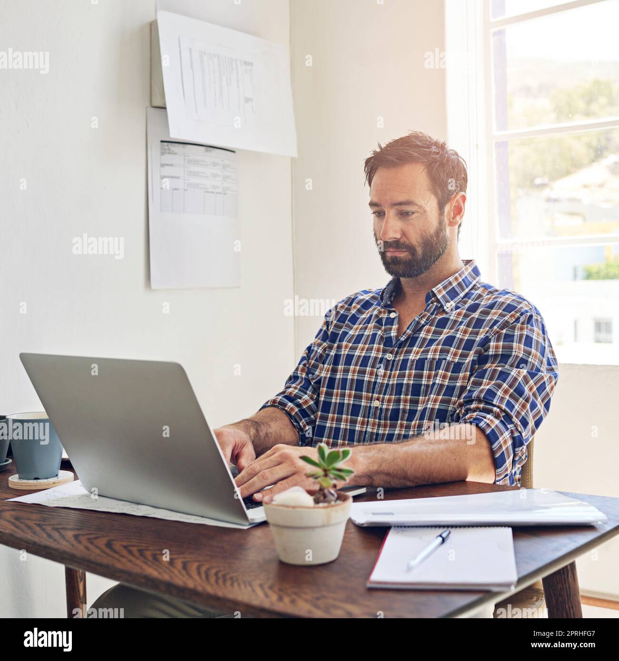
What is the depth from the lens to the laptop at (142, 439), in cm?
90.3
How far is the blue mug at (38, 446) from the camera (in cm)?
113.9
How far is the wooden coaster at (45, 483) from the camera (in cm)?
112.5
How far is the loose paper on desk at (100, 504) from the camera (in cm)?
99.9
